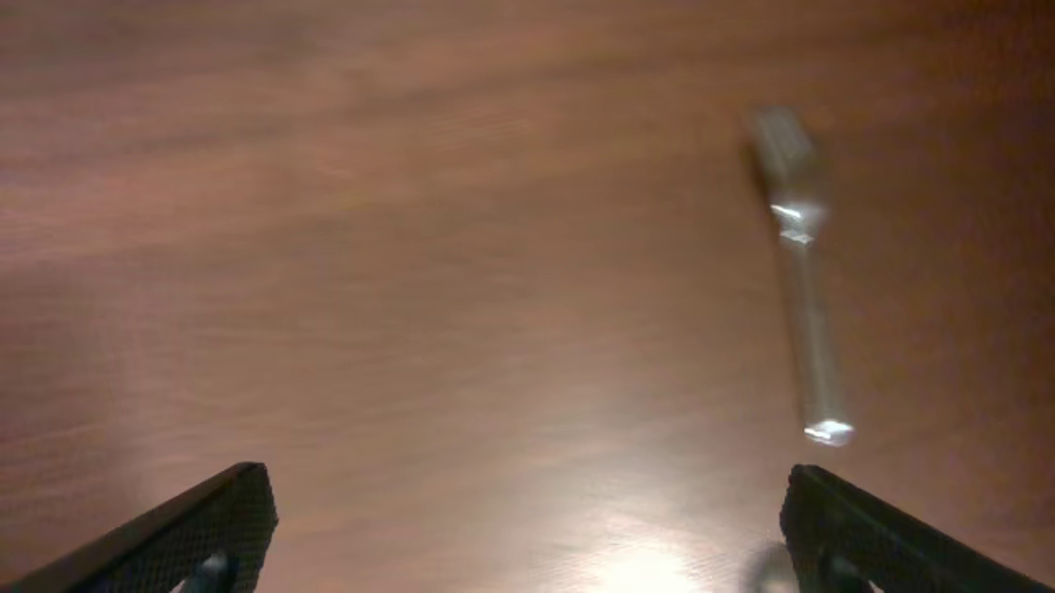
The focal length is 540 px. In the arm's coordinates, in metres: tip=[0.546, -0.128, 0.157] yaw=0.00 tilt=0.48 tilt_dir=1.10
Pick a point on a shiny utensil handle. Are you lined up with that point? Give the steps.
Shiny utensil handle: pixel (829, 429)
Spot straight below the gripper: (446, 366)
Offset right in the picture ≈ 0.213 m
Offset up in the picture ≈ -0.041 m
Picture right, in the arm's axes = (cos(yaw), sin(yaw)) = (cos(0.00), sin(0.00)) = (1.000, 0.000)
Picture up, in the arm's axes = (-sin(yaw), cos(yaw)) = (0.000, 1.000)
Move = offset right × picture right + offset up × picture up = 0.213 × (1.000, 0.000) + (-0.041) × (0.000, 1.000) = (0.213, -0.041) m
New position = tip + move = (0.546, -0.128) + (0.213, -0.041) = (0.759, -0.169) m
Distance to move = √(0.213² + (-0.041)²) = 0.217 m
Lined up (within 0.02 m)? 0.217 ≥ 0.02, so no
